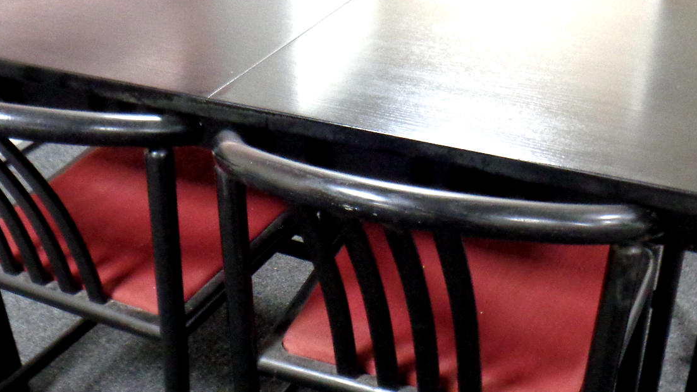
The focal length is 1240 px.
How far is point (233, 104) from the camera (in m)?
1.497
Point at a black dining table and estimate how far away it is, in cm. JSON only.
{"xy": [455, 85], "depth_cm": 153.9}
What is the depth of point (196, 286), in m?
1.704
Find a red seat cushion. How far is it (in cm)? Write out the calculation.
Location: (508, 310)
Opposite edges: (300, 312), (591, 325)
Span in the image = √((591 − 300)² + (325 − 312)²) = 291 px
Actual span ≈ 37.6 cm
Depth = focal length × actual span ÷ span in the image = 1240 × 37.6 ÷ 291 = 160.2 cm
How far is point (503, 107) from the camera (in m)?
1.487
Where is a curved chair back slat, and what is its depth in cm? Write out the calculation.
Location: (408, 255)
Opposite edges: (222, 172), (643, 236)
Span in the image = √((643 − 222)² + (236 − 172)²) = 426 px
Actual span ≈ 46.2 cm
Depth = focal length × actual span ÷ span in the image = 1240 × 46.2 ÷ 426 = 134.5 cm
